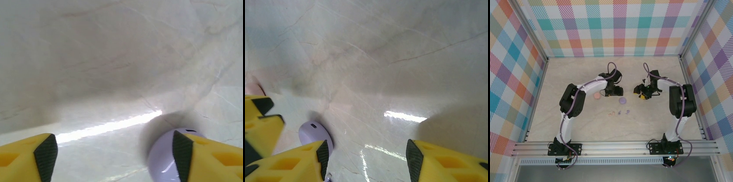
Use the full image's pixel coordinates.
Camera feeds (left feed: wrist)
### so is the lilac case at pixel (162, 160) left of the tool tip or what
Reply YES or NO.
NO

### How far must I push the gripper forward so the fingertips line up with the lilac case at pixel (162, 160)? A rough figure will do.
0.01 metres

